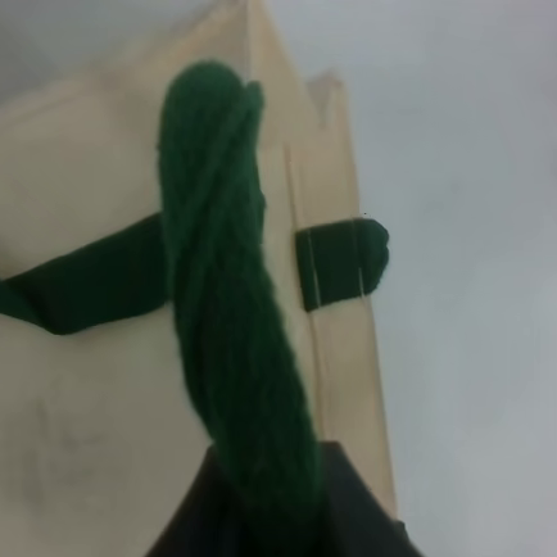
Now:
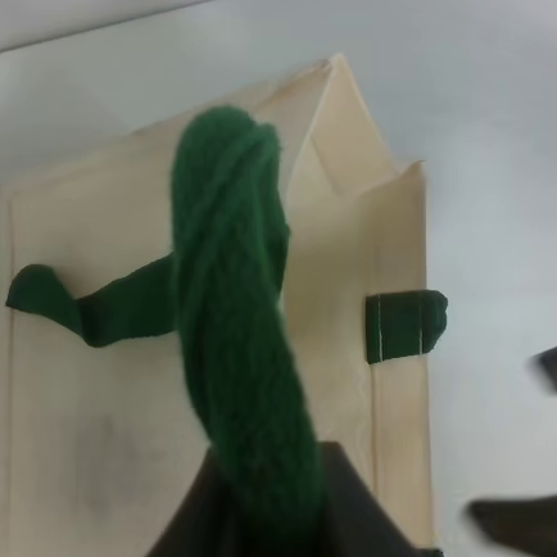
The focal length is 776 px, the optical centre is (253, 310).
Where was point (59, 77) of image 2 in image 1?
[10, 20]
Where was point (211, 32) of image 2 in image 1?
out of view
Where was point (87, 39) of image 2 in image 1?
out of view
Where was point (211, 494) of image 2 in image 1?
on the gripper
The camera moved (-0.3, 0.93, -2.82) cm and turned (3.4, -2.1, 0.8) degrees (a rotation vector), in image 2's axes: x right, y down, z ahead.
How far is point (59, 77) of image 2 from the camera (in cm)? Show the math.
Same point in image 1: (10, 20)
Lens distortion: small
With the camera's turn undone = (10, 20) rotated by (-3.4, 2.1, -0.8) degrees = (42, 77)
Disparity in x = 42 - 59 = -17 px
Pixels from centre = 42 - 253 = -211 px
Depth = (focal length * move right - pixels from centre * move ahead) / disparity = (776 * (-0.3) - (-211) * (-2.82)) / (-17) = (-232.8 - 595.02) / (-17) = -827.82 / (-17) = 48.7 cm
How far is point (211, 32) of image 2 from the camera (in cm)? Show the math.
Same point in image 1: out of view, so can't triangulate
Estimated depth ≈ 49.9 cm
